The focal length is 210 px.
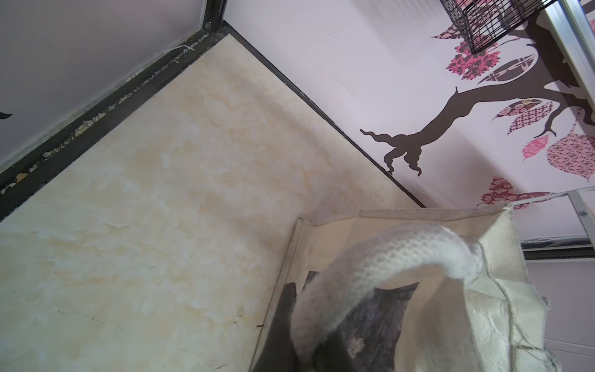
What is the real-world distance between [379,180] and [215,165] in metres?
0.466

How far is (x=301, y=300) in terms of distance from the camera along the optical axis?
7.1cm

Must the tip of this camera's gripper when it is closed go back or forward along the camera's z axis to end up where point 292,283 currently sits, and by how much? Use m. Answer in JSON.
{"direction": "forward", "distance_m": 0.246}

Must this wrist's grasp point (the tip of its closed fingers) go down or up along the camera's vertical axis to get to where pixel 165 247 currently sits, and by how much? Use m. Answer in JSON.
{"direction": "down", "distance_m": 0.040}

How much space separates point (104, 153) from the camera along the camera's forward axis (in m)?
0.287

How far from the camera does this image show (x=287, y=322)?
6.8cm

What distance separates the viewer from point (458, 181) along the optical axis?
656 millimetres

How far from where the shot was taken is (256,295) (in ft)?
1.101

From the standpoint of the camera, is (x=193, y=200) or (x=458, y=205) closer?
(x=193, y=200)

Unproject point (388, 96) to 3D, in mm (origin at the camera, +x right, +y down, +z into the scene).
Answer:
(221, -191, 522)

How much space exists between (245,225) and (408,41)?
469 mm

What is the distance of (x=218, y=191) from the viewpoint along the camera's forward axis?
0.356 metres

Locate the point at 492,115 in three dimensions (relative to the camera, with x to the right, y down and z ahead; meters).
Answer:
(0.449, -0.136, 0.486)

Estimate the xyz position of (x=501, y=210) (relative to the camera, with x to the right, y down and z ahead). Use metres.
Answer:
(0.183, 0.028, 0.189)

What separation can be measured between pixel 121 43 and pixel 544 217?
1.147 meters

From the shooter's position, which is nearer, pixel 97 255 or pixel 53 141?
pixel 97 255

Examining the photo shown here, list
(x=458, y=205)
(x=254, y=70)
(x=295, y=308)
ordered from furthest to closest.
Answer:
(x=458, y=205) > (x=254, y=70) > (x=295, y=308)

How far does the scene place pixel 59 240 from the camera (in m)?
0.239

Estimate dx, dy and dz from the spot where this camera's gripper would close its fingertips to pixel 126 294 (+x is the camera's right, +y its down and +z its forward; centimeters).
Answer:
(-21.2, 8.3, 16.1)

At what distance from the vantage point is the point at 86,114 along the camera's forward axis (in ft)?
1.073

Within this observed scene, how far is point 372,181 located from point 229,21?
1.754 ft

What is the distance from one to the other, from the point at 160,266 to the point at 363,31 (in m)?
0.536

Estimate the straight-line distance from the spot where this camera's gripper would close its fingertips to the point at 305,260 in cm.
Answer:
26.6

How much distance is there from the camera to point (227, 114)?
0.413m

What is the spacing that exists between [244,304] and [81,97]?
0.387 m

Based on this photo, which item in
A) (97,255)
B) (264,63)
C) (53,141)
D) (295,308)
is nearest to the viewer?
(295,308)

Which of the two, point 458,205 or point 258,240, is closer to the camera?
point 258,240
